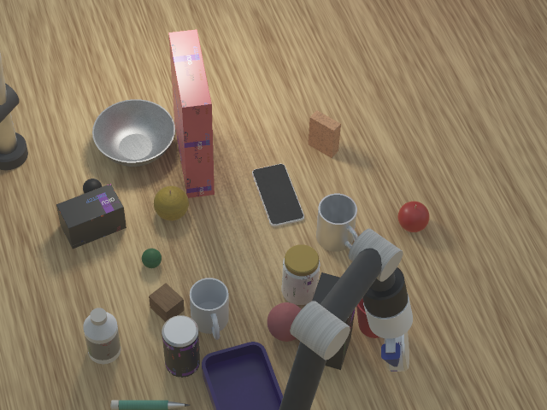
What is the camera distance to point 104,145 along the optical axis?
8.549 feet

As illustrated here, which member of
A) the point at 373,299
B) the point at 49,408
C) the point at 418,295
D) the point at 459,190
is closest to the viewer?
the point at 373,299

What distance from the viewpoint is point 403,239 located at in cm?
250.5

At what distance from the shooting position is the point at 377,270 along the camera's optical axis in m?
1.905

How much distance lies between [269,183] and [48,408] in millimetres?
660

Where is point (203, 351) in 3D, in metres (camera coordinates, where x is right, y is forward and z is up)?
(-0.132, 2.341, -0.278)

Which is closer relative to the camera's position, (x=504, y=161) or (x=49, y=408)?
(x=49, y=408)

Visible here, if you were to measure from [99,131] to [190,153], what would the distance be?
0.885 feet

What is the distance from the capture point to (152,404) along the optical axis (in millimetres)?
2253

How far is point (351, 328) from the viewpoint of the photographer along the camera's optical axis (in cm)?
232.1

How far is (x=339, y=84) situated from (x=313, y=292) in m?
0.576

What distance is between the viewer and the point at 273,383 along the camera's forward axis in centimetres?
228.1

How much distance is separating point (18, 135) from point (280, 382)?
2.582 feet

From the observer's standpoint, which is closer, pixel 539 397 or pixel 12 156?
pixel 539 397

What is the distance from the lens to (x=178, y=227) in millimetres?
2511

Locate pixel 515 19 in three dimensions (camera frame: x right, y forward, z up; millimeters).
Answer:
(567, 2886, 435)

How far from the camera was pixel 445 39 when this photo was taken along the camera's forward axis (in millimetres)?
2842

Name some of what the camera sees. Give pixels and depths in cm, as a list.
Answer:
- marker (144, 405): 225.3 cm
- bottle (102, 336): 224.8 cm
